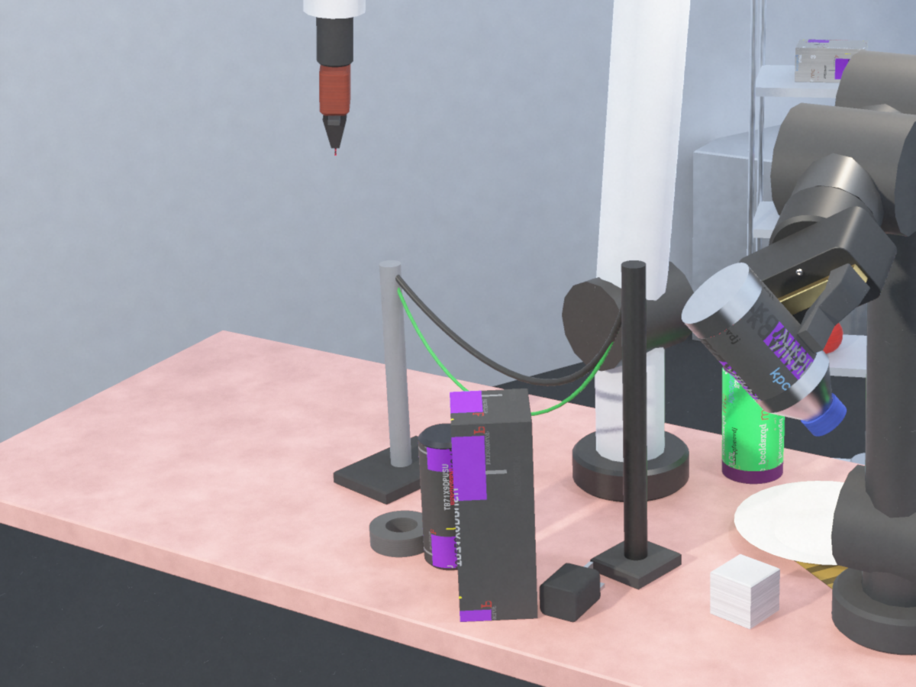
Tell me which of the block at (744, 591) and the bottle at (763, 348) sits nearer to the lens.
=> The closer one is the bottle.
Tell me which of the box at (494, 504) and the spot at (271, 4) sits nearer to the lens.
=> The closer one is the box at (494, 504).
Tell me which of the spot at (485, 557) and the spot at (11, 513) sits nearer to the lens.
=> The closer one is the spot at (485, 557).
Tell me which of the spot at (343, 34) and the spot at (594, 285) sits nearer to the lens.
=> The closer one is the spot at (594, 285).
